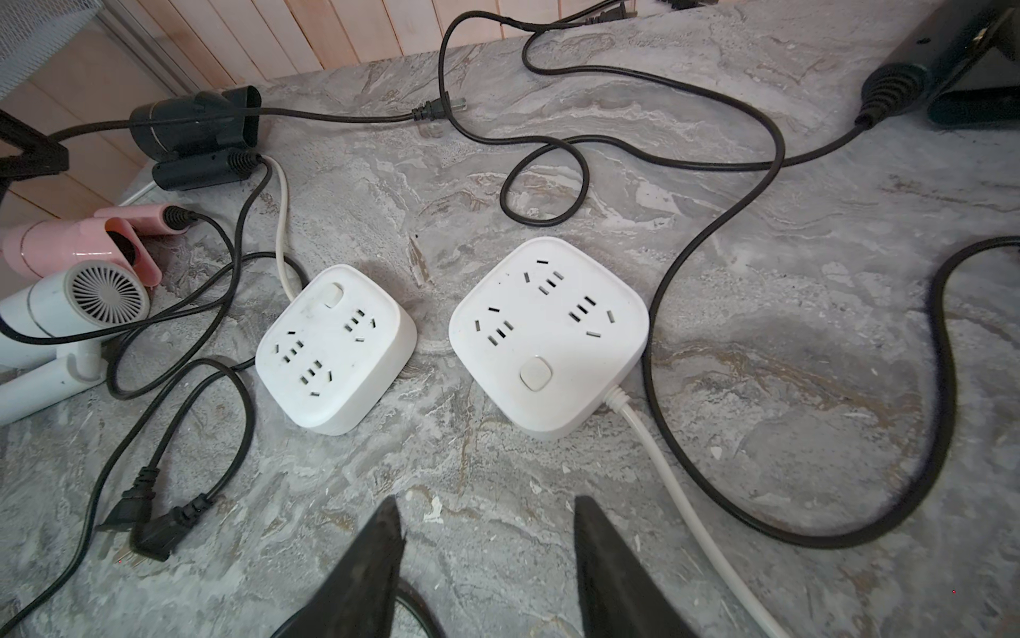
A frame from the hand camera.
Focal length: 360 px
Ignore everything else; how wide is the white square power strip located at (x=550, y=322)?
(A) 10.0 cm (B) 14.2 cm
A
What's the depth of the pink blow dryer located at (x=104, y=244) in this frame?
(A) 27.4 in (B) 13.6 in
B
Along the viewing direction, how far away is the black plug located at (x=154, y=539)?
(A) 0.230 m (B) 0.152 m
A
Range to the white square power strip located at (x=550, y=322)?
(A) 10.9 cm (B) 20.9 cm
B
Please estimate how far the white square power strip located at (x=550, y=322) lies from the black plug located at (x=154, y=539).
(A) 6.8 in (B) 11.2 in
B
